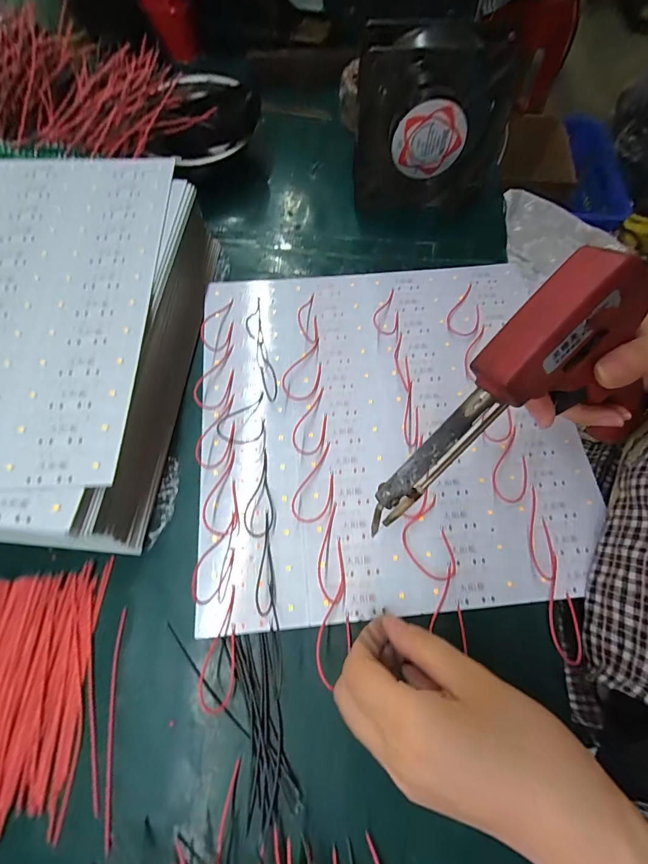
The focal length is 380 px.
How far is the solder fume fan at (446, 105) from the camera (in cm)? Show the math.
Edges: (435, 20), (435, 211)
Physical size ≈ 16.3 cm
Size in the image = 211 - 20 = 191 px
Depth = focal length · physical size / size in the image = 380 · 16.3 / 191 = 32.4 cm
